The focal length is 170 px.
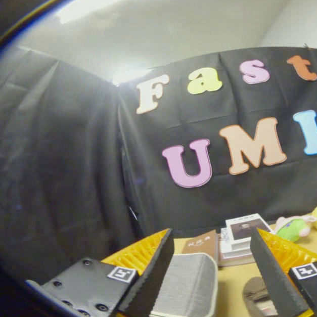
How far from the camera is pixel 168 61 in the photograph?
1257mm

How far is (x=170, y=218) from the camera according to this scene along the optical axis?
43.15 inches

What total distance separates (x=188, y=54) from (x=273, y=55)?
72.2 centimetres

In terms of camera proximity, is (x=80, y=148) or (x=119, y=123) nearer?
(x=80, y=148)

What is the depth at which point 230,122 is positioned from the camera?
955mm

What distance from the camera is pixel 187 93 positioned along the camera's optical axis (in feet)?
3.674

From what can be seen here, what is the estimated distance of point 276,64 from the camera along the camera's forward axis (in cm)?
82.7

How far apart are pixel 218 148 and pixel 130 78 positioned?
115.2cm

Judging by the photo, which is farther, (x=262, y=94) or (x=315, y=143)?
(x=262, y=94)

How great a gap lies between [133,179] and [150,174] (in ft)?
0.495

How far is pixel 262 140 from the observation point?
0.845m

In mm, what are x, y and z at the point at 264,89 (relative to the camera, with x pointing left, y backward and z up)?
(-668, -866, 563)

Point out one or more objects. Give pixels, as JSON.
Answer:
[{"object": "grey fabric box", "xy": [187, 291]}]

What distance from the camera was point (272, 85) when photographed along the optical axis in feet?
2.757

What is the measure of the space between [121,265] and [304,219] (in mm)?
646

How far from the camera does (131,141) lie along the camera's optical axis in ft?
4.184

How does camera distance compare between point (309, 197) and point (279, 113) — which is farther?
point (279, 113)

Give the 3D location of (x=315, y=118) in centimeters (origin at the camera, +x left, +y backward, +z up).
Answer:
(-95.0, -67.0, 32.7)
